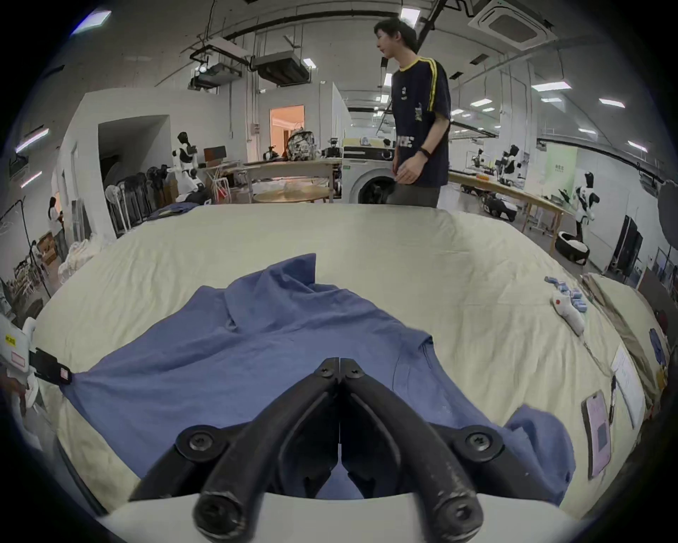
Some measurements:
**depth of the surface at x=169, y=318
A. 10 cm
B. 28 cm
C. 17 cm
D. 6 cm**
B. 28 cm

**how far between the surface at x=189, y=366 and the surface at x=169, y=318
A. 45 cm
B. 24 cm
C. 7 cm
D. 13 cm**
D. 13 cm

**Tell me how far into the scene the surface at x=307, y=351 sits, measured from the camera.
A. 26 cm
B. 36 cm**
A. 26 cm

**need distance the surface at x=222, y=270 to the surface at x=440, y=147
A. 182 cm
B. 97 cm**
B. 97 cm

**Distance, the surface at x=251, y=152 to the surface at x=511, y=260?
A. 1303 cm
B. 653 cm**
B. 653 cm

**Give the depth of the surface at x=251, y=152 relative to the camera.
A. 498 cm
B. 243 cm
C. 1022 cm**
A. 498 cm

